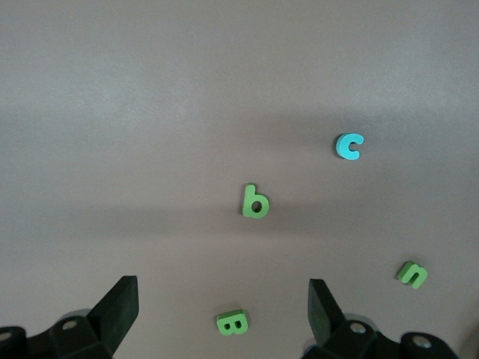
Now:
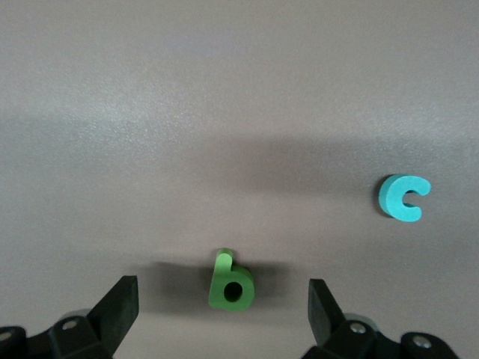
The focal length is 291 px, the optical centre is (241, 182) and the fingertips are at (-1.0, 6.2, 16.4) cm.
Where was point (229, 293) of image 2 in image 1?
[254, 207]
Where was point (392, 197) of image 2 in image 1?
[343, 147]
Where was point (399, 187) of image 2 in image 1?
[346, 140]
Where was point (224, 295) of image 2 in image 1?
[251, 208]
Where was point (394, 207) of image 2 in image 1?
[344, 152]
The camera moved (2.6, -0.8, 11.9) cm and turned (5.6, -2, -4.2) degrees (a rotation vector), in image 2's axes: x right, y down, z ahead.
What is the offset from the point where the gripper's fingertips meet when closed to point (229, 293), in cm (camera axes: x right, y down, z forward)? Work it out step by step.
Same point in image 1: (254, 207)
Lens distortion: small
Corrected for the turn = (254, 207) rotated by (-5.6, 2, 4.2) degrees = (261, 237)
Disparity in y = 237 - 293 = -56 px
Pixels from centre = 237 - 182 = 55 px
Depth = (focal length · move down - pixels from centre · move ahead) / disparity = (291 · (-0.8) - 55 · 11.9) / (-56) = (-232.8 - 654.5) / (-56) = -887.3 / (-56) = 15.8 cm
Right of the camera = (x - centre x) · depth / focal length = (229 - 241) · 15.8 / 291 = -0.7 cm
Down from the camera = (y - centre y) · depth / focal length = (293 - 182) · 15.8 / 291 = 6.0 cm
Offset = (right, down, depth) - fingertips = (-0.7, 6.0, 15.8) - (-1.0, 6.2, 16.4) = (0.3, -0.2, -0.6) cm
Is that point where the fingertips would close? yes
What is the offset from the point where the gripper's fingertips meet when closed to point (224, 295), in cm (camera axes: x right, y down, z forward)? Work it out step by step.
Same point in image 1: (251, 208)
Lens distortion: small
Corrected for the turn = (251, 208) rotated by (-5.6, 2, 4.2) degrees = (258, 238)
Disparity in y = 238 - 295 = -57 px
Pixels from centre = 238 - 182 = 56 px
Depth = (focal length · move down - pixels from centre · move ahead) / disparity = (291 · (-0.8) - 56 · 11.9) / (-57) = (-232.8 - 666.4) / (-57) = -899.2 / (-57) = 15.8 cm
Right of the camera = (x - centre x) · depth / focal length = (224 - 241) · 15.8 / 291 = -0.9 cm
Down from the camera = (y - centre y) · depth / focal length = (295 - 182) · 15.8 / 291 = 6.1 cm
Offset = (right, down, depth) - fingertips = (-0.9, 6.1, 15.8) - (-1.0, 6.2, 16.4) = (0.1, -0.1, -0.6) cm
Is that point where the fingertips would close? yes
